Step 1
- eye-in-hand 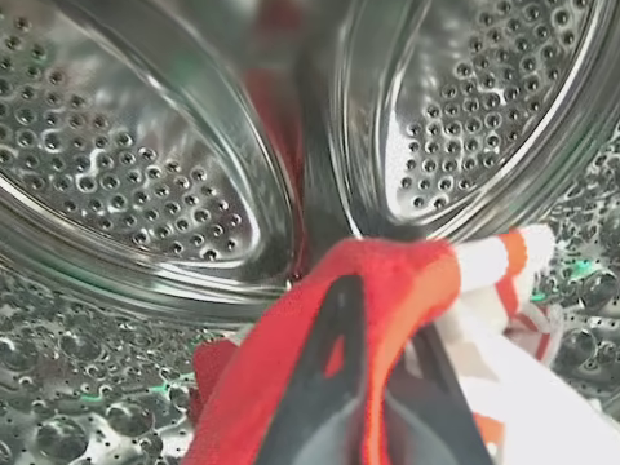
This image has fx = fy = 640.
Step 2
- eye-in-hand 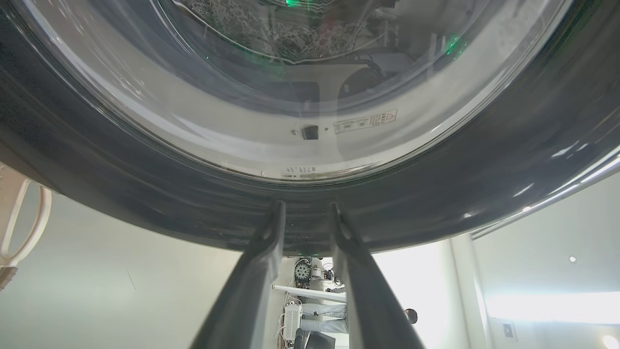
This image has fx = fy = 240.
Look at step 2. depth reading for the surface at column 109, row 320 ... 47.5 cm
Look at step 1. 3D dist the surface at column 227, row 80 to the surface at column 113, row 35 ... 7.1 cm
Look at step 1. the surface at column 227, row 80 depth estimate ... 39.6 cm
